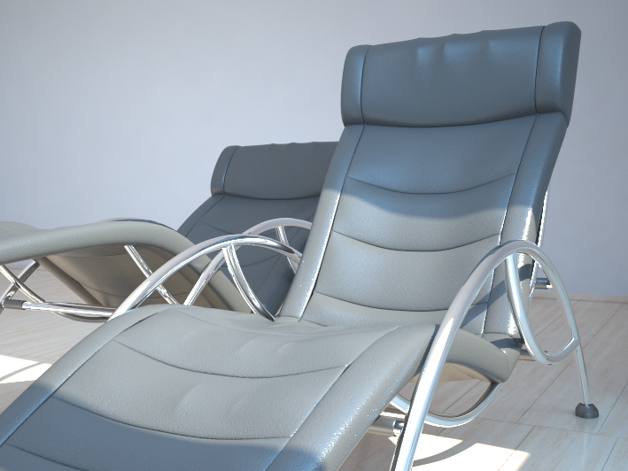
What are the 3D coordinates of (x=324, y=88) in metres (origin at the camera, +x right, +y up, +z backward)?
(0.07, 1.00, -5.36)

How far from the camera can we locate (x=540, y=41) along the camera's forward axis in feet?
7.59

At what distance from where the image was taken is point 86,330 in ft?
13.8

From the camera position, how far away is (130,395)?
55.3 inches

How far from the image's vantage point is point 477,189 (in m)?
2.25

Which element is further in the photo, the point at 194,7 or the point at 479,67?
the point at 194,7

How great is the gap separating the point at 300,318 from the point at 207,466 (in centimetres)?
117

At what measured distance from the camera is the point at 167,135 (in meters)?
6.07

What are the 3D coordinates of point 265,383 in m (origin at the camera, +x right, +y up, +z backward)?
(-0.08, -0.26, -1.35)

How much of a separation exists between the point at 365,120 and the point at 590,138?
242 cm

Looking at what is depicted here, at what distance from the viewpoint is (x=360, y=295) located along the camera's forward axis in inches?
87.7

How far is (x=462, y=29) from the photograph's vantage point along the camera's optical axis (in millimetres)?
4850

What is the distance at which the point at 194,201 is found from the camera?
19.7ft

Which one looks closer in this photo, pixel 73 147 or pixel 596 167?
pixel 596 167

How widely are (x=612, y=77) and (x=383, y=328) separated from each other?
11.6 feet

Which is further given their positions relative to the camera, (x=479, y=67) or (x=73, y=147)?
(x=73, y=147)

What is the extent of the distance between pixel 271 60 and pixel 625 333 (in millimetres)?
3044

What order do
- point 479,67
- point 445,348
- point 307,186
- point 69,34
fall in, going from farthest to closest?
point 69,34
point 307,186
point 479,67
point 445,348

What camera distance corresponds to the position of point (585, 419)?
2.55m

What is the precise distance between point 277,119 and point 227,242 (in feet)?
11.7

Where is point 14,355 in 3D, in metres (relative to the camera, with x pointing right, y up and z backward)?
(-1.42, -0.57, -3.69)

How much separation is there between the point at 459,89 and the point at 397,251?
0.56 m

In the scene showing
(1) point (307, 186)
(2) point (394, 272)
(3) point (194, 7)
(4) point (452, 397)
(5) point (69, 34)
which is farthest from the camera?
(5) point (69, 34)
